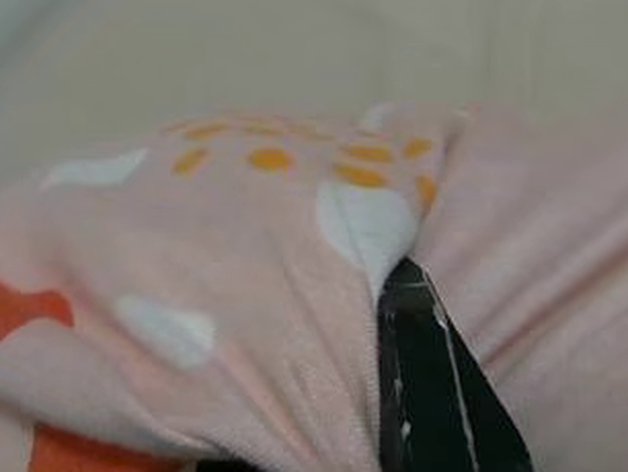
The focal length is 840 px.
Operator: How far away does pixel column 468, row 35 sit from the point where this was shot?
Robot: 23.9 in
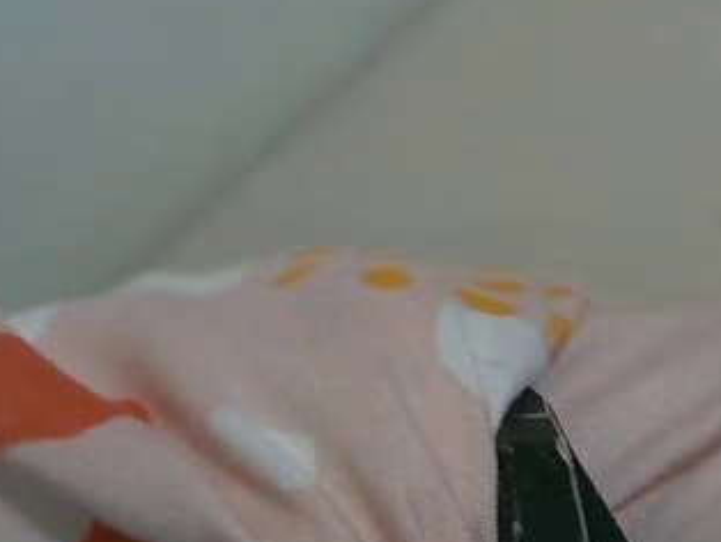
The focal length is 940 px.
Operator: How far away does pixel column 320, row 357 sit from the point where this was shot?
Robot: 3.8 in
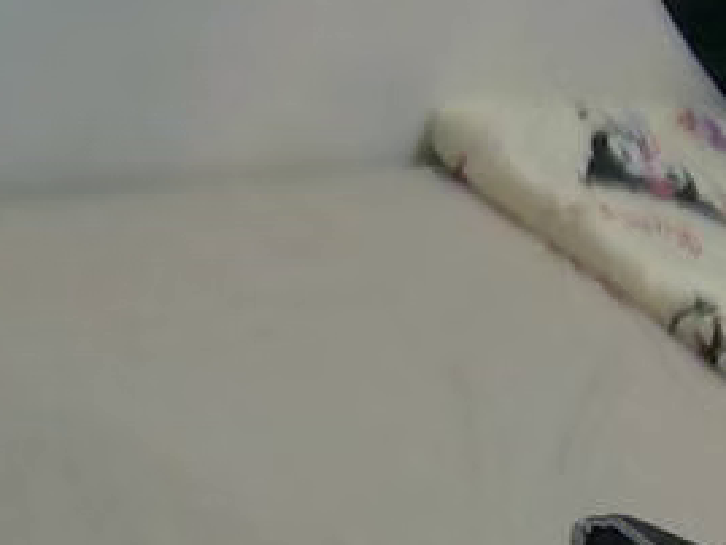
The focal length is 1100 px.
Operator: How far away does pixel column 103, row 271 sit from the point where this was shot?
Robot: 35.6 in
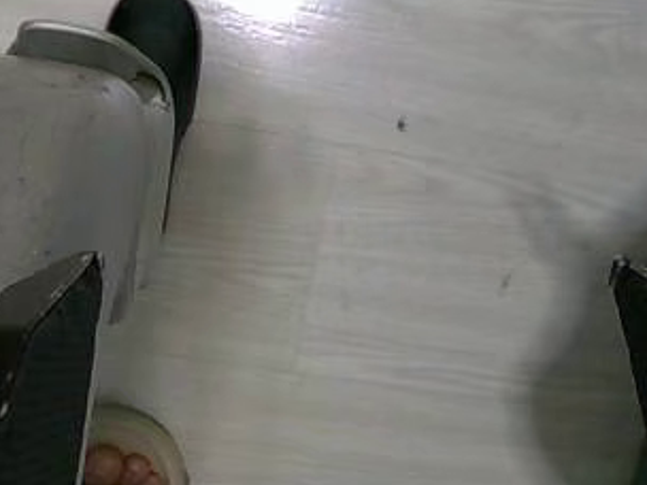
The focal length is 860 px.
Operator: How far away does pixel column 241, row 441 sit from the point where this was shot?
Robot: 25.7 in
